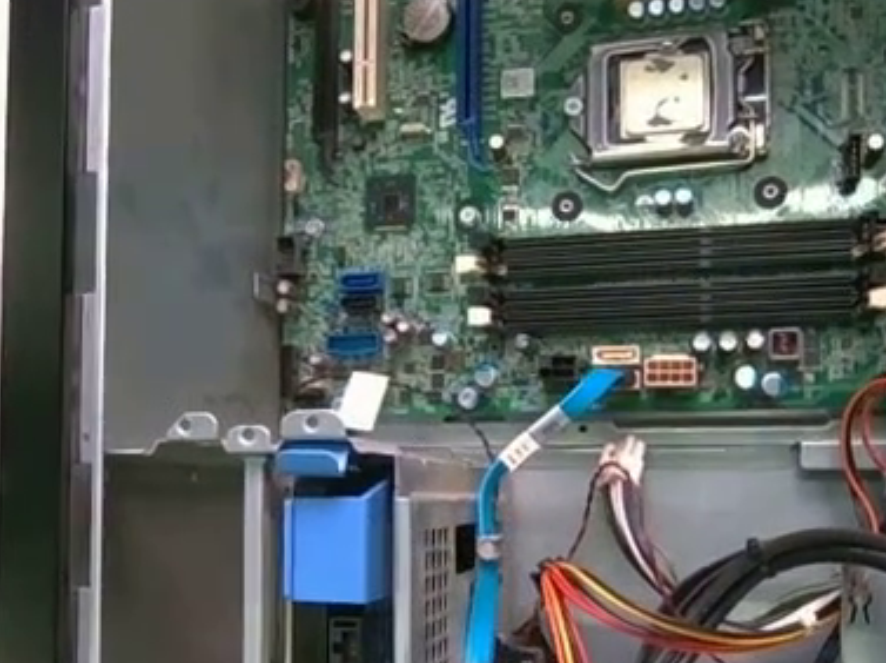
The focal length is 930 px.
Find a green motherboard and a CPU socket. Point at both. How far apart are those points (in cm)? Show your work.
Green motherboard: pixel (605, 123), depth ≈ 35.7 cm
CPU socket: pixel (673, 99), depth ≈ 34.9 cm
Difference across the image ≈ 2.5 cm
Depth difference = 35.7 − 34.9 = 0.8 cm
Distance = √(difference across the image² + depth difference²) = √(2.5² + 0.8²) = 2.6 cm
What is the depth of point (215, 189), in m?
0.35
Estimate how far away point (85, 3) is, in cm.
24.4
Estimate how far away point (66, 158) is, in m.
0.24
